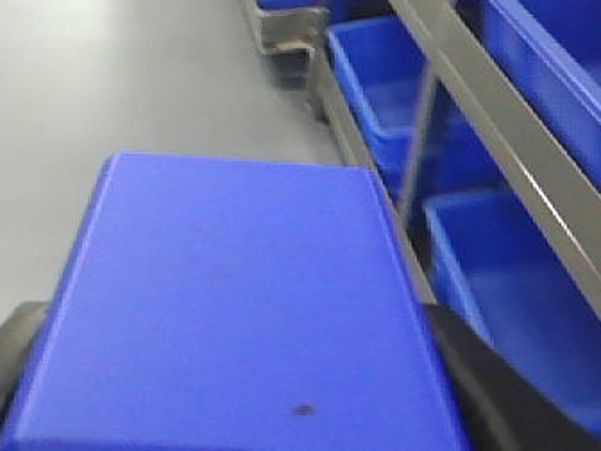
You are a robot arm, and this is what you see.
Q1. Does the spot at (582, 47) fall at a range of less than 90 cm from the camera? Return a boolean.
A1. false

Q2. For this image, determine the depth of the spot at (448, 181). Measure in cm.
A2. approx. 146.2 cm

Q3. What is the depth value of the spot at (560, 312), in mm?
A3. approx. 1262 mm

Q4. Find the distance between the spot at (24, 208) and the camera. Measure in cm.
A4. approx. 173.2 cm

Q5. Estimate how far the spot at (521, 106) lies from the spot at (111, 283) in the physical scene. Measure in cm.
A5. approx. 101.3 cm

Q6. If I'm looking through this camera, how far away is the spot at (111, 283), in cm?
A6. approx. 10.7 cm

